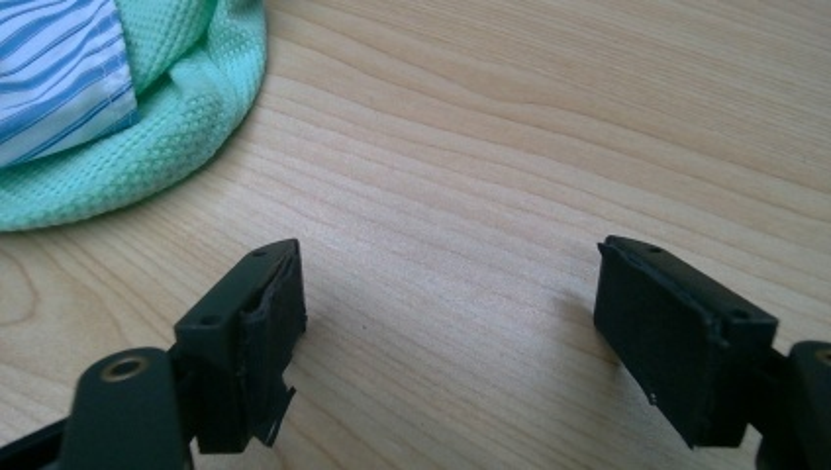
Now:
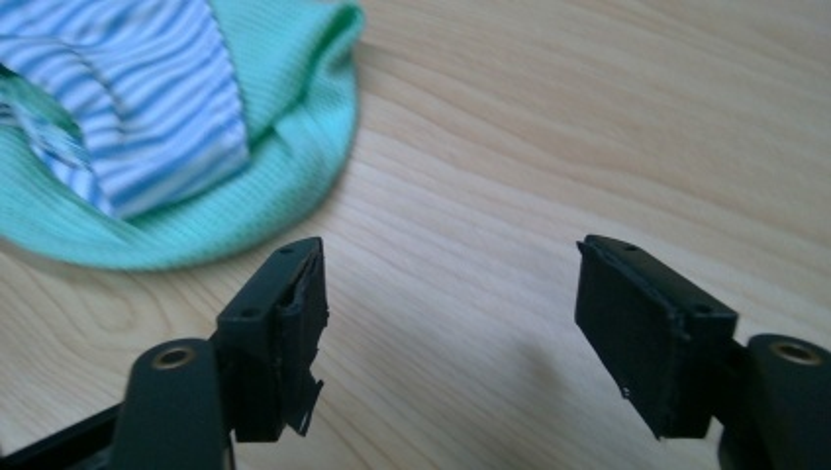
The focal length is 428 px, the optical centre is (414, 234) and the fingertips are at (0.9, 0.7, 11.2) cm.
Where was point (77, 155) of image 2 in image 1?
out of view
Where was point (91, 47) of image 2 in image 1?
out of view
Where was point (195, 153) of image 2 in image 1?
[68, 99]
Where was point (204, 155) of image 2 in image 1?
[80, 102]
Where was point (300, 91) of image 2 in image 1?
[200, 34]
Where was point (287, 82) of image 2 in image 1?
[183, 23]
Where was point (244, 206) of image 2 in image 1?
[131, 159]
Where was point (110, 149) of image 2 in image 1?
out of view
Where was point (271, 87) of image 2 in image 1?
[163, 28]
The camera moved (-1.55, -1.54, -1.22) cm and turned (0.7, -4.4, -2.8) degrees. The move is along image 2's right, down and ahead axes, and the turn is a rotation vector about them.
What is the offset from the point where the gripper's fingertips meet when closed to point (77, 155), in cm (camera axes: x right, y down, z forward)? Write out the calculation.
In image 1: out of view, so can't triangulate
Estimated depth ~ 14.4 cm
Right of the camera ~ -11.5 cm
Down from the camera ~ -2.7 cm
From the fingertips = (right, down, depth) - fingertips = (-11.5, -2.7, 14.4) - (0.9, 0.7, 11.2) = (-12.4, -3.4, 3.2) cm
Between the fingers? no
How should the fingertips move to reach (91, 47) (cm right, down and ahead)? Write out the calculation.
In image 1: out of view, so can't triangulate
Estimated depth ~ 17.3 cm
Right of the camera = (x - centre x) * depth / focal length = (91 - 414) * 17.3 / 428 = -13.1 cm
Down from the camera = (y - centre y) * depth / focal length = (47 - 234) * 17.3 / 428 = -7.6 cm
From the fingertips = (right, down, depth) - fingertips = (-13.1, -7.6, 17.3) - (0.9, 0.7, 11.2) = (-14.0, -8.3, 6.1) cm
Between the fingers? no
